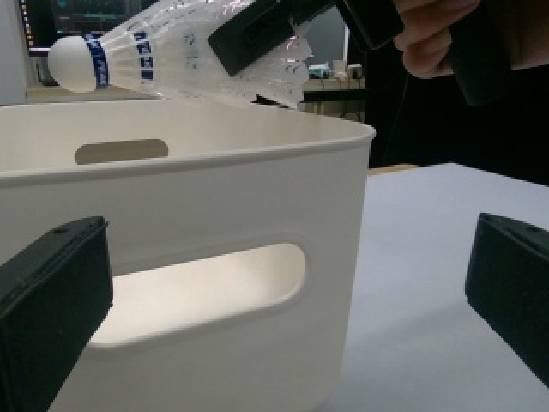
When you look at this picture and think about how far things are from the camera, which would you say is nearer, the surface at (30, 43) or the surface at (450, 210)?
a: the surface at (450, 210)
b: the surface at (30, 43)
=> a
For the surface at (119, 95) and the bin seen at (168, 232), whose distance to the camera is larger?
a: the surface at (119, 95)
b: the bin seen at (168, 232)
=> a
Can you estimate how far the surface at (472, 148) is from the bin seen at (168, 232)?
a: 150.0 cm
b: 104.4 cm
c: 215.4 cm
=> a
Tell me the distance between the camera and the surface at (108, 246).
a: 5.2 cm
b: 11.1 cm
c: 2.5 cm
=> b
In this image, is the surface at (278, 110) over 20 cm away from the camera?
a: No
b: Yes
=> b
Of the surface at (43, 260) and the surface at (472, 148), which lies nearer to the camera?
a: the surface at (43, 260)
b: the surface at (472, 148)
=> a
